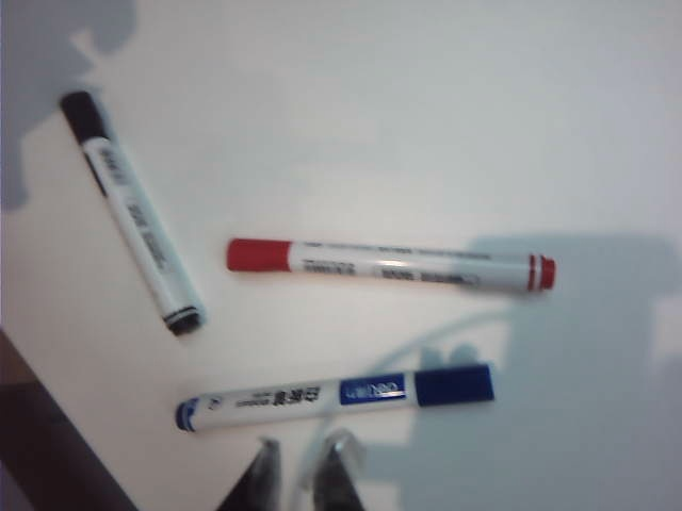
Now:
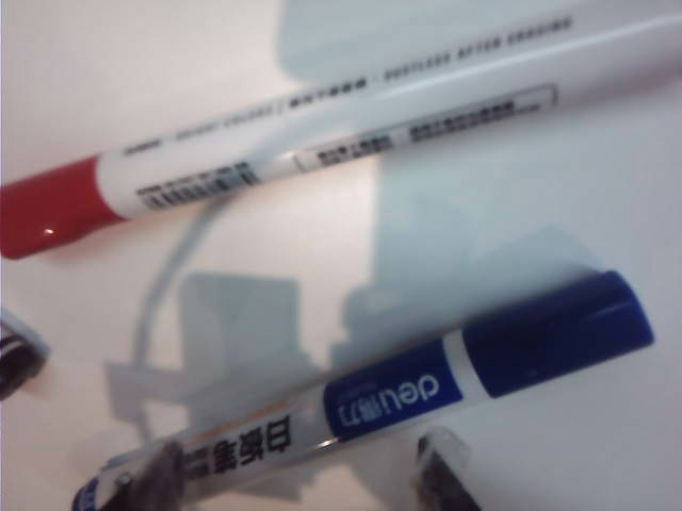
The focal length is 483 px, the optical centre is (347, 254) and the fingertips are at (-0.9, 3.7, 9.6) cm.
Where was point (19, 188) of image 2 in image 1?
[248, 242]
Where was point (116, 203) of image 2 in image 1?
[291, 263]
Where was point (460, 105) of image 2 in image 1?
[442, 272]
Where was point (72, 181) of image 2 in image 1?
[277, 247]
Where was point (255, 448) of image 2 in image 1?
[297, 397]
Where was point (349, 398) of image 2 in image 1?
[352, 384]
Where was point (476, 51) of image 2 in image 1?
[453, 255]
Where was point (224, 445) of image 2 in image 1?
[281, 392]
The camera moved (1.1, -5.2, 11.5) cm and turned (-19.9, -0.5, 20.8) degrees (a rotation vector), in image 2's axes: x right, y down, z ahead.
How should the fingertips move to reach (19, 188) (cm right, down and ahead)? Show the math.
In image 1: (248, 242)
Lens distortion: small
Without the rotation = (248, 242) rotated by (19.9, 0.5, -20.8) degrees = (218, 109)
Shift in x = 218 - 19 = 199 px
Pixels from centre = 218 - 347 = -129 px
Depth = (focal length × move right - pixels from centre × move ahead) / shift = (483 × 1.1 - (-129) × 11.5) / 199 = (531.3 - (-1483.5)) / 199 = 2014.8 / 199 = 10.1 cm
Right of the camera = (x - centre x) × depth / focal length = (19 - 347) × 10.1 / 483 = -6.9 cm
Down from the camera = (y - centre y) × depth / focal length = (188 - 254) × 10.1 / 483 = -1.4 cm
From the fingertips = (right, down, depth) - fingertips = (-6.9, -1.4, 10.1) - (-0.9, 3.7, 9.6) = (-6.0, -5.1, 0.5) cm
Is that point where the fingertips would close? no
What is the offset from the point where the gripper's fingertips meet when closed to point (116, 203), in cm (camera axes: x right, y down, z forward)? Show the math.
In image 1: (291, 263)
Lens distortion: small
Without the rotation = (291, 263) rotated by (19.9, 0.5, -20.8) degrees = (268, 113)
Shift in x = 268 - 116 = 152 px
Pixels from centre = 268 - 347 = -79 px
Depth = (focal length × move right - pixels from centre × move ahead) / shift = (483 × 1.1 - (-79) × 11.5) / 152 = (531.3 - (-908.5)) / 152 = 1439.8 / 152 = 9.5 cm
Right of the camera = (x - centre x) × depth / focal length = (116 - 347) × 9.5 / 483 = -4.5 cm
Down from the camera = (y - centre y) × depth / focal length = (203 - 254) × 9.5 / 483 = -1.0 cm
From the fingertips = (right, down, depth) - fingertips = (-4.5, -1.0, 9.5) - (-0.9, 3.7, 9.6) = (-3.6, -4.7, -0.1) cm
Is that point where the fingertips would close? no
